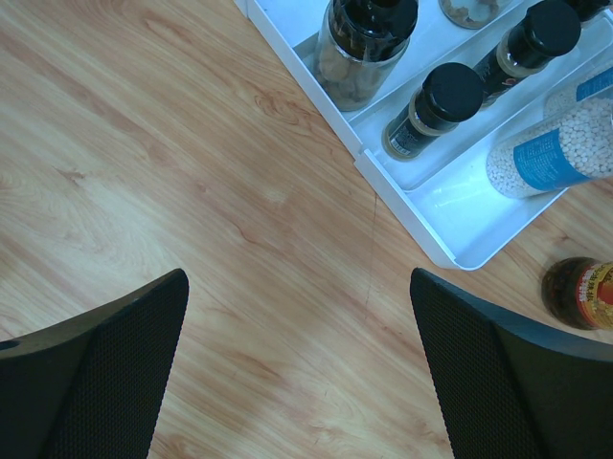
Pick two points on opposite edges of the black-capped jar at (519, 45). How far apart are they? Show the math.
Real size ≈ 3.8 cm
Edge pixels: (509, 30), (537, 72)
Apparent size = √((537 − 509)² + (72 − 30)²) = 50 px
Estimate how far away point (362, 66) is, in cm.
26.6
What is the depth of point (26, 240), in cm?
31.3
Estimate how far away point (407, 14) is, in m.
0.238
